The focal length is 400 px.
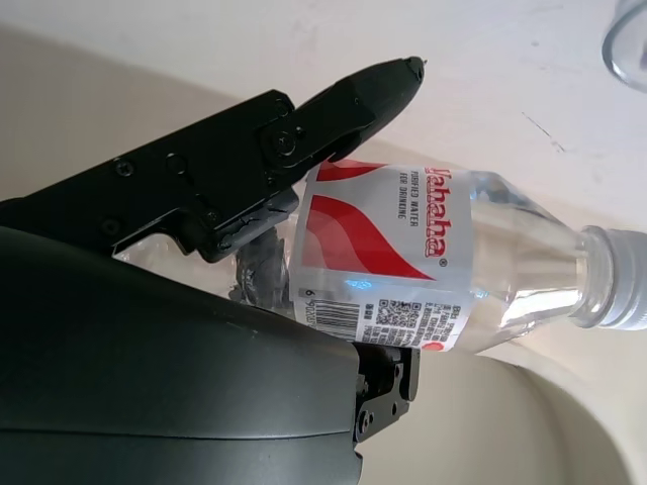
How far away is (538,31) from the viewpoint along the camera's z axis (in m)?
0.242

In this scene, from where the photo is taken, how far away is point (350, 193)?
0.100m

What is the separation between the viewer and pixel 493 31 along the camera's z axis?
0.253 m

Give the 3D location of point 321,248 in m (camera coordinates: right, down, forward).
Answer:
(-0.002, 0.001, 0.098)

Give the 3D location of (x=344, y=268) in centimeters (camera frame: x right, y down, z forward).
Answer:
(0.3, 0.6, 9.7)

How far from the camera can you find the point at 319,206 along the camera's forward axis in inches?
3.93

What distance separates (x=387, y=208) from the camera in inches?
3.88

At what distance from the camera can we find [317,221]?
0.099 metres

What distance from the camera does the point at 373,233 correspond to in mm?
97

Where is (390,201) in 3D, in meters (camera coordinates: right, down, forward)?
(0.015, -0.010, 0.099)

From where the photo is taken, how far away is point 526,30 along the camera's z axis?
245 mm

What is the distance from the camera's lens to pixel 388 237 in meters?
0.096
